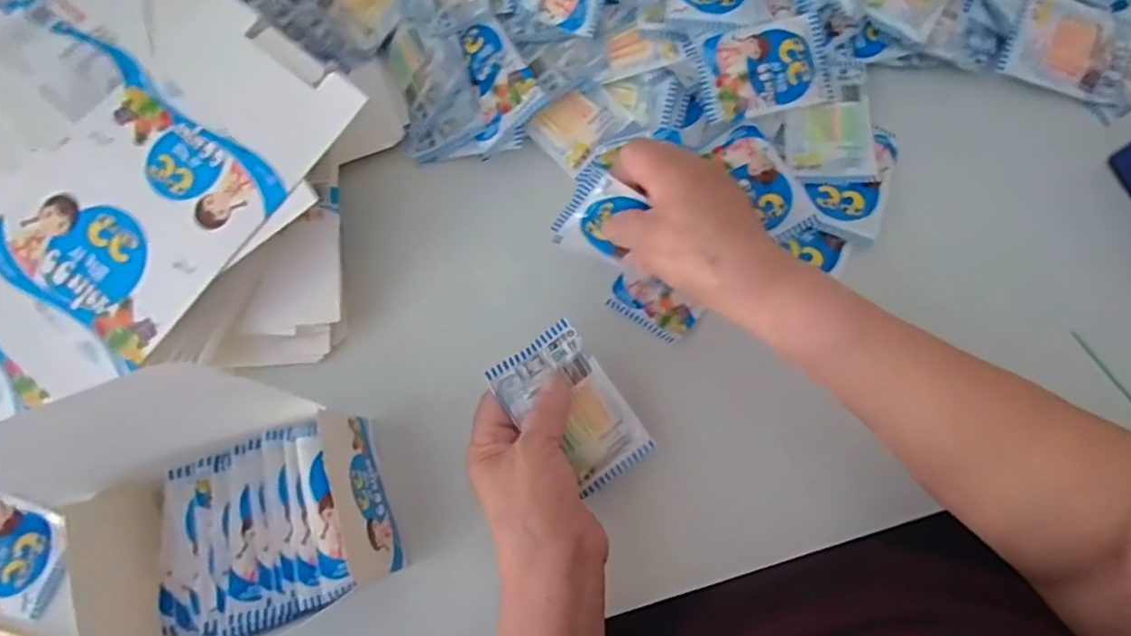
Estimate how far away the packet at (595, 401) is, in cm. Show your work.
Edges: (524, 348), (617, 476)
Actual span ≈ 9.9 cm
Span in pixels = √((617 − 524)² + (476 − 348)²) = 158 px
Focal length ≈ 630 px
Distance from the camera = focal length × actual span ÷ span in pixels = 630 × 9.9 ÷ 158 = 39.5 cm
